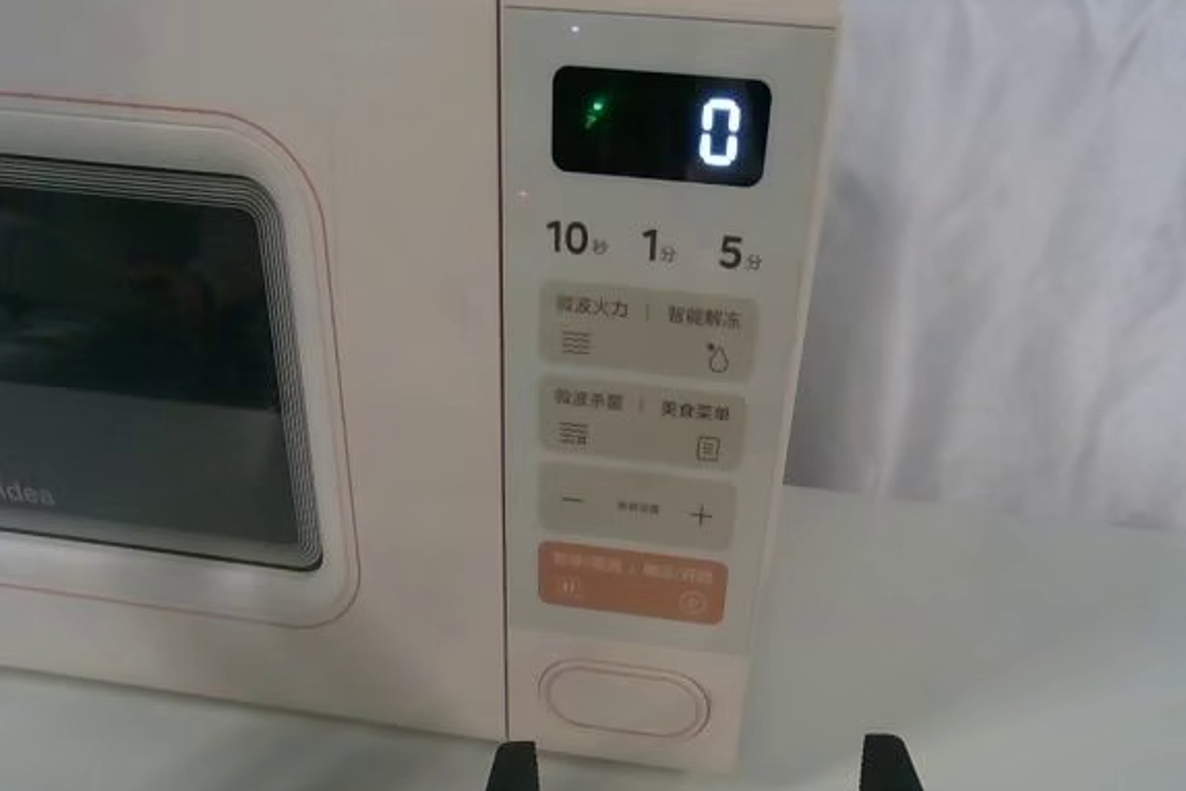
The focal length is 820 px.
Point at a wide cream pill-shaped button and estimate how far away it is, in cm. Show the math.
Pixel: (624, 700)
Opposite edges: (538, 690), (708, 710)
Size in pixels = sqrt((708 - 538)^2 + (710 - 690)^2) = 171 px
Real size: about 5.8 cm
Depth = focal length * real size / size in pixels = 820 * 5.8 / 171 = 27.8 cm
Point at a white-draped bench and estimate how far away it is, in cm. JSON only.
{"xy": [1077, 653], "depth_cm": 39.2}
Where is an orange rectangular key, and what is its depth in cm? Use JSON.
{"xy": [636, 582], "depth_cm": 25.1}
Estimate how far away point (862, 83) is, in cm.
50.0
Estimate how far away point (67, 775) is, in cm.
27.7
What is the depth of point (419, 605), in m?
0.27
